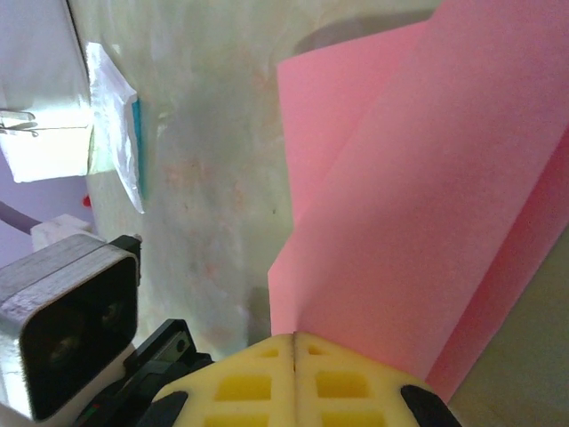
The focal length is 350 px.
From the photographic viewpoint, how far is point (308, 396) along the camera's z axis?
6.1 cm

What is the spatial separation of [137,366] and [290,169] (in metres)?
0.114

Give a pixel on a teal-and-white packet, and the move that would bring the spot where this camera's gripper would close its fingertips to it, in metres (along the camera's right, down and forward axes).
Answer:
(119,134), offset (-0.133, -0.099, 0.177)

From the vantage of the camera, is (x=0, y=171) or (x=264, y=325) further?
(x=0, y=171)

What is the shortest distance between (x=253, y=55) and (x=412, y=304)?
0.306ft

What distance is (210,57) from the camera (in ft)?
0.462

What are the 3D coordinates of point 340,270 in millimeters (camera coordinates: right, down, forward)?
(12, 13, 77)

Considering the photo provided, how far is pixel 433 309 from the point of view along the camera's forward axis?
0.219 ft

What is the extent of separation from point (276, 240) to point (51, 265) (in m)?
0.072

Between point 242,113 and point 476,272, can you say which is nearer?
point 476,272

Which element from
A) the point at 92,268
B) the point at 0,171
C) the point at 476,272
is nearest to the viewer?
the point at 476,272

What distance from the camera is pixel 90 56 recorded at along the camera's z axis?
0.926 ft

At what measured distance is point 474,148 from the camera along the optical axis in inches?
2.30

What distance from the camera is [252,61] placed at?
0.117m

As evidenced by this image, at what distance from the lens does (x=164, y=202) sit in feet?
0.769

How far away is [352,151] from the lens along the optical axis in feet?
0.241

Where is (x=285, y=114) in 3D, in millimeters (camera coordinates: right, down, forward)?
(0, -30, 104)

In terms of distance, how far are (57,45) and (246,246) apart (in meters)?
0.356
